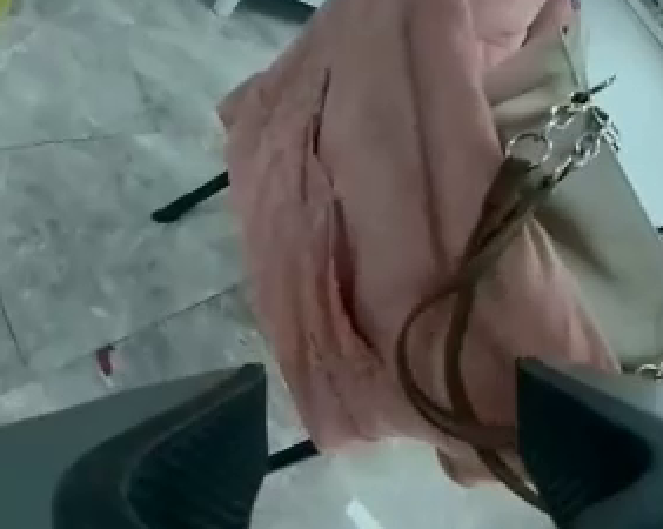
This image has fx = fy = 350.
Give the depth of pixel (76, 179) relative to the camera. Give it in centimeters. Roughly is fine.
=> 60 centimeters
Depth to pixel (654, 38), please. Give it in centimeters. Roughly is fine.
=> 255 centimeters
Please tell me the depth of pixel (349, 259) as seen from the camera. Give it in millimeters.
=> 313 millimeters
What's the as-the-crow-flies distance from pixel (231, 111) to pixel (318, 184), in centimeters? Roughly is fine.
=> 22 centimeters
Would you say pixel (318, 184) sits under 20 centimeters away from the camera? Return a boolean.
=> false
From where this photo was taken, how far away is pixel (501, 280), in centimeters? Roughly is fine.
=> 20 centimeters
